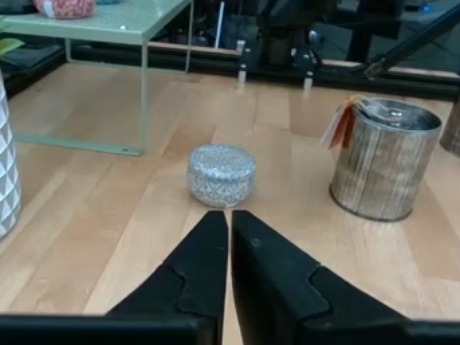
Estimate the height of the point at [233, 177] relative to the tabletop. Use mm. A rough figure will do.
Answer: It's 33 mm up.
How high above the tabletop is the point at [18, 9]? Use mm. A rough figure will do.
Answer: Its height is 134 mm.
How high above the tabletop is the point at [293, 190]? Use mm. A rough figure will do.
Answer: Its height is 0 mm.
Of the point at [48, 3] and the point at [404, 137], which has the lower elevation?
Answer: It's the point at [404, 137].
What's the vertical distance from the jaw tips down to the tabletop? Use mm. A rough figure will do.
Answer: I'd estimate 156 mm.
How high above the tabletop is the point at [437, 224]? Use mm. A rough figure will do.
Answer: It's 0 mm up.
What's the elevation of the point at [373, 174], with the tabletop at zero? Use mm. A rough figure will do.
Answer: It's 44 mm up.
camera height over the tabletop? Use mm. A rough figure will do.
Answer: The camera is at 225 mm.
